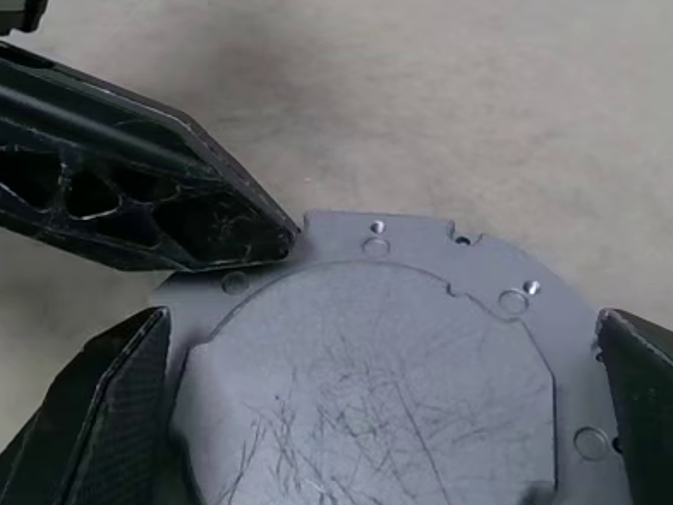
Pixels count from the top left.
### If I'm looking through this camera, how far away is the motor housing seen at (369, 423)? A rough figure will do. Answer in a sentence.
Seen from the camera, the motor housing seen at (369, 423) lies at a depth of 9 cm.

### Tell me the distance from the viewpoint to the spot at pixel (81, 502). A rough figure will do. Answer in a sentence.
The depth of the spot at pixel (81, 502) is 7 cm.

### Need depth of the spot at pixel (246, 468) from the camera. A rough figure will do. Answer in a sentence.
The range from the camera to the spot at pixel (246, 468) is 9 cm.

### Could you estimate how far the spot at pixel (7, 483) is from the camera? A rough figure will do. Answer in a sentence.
The spot at pixel (7, 483) sits 7 cm from the camera.

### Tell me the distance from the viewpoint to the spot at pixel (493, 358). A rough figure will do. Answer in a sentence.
The depth of the spot at pixel (493, 358) is 10 cm.

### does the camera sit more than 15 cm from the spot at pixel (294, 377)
no

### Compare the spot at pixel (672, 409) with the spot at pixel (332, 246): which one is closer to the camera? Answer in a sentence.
Comparing the spot at pixel (672, 409) with the spot at pixel (332, 246), the nearer to the camera is the spot at pixel (672, 409).

